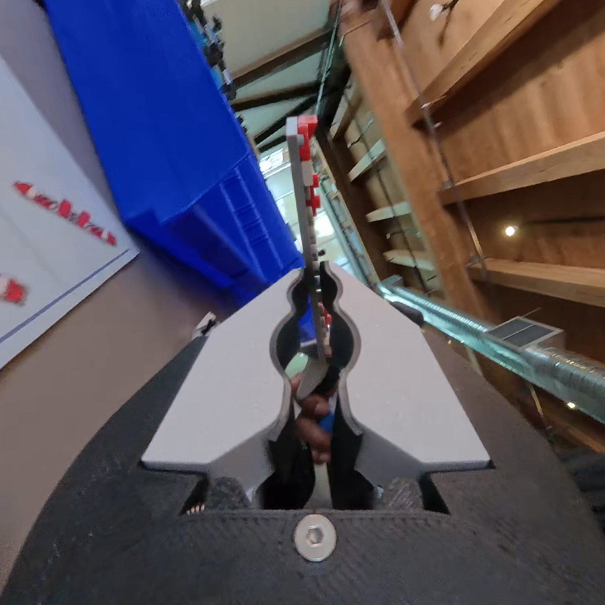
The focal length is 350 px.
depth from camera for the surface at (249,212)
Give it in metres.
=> 0.446 metres
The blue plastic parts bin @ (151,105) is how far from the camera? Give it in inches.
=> 10.2 inches
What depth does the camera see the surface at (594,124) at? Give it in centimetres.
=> 268.9 centimetres
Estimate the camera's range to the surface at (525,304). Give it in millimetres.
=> 4539 millimetres
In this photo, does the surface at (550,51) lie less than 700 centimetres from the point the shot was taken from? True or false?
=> true
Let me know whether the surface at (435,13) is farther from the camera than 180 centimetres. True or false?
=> true
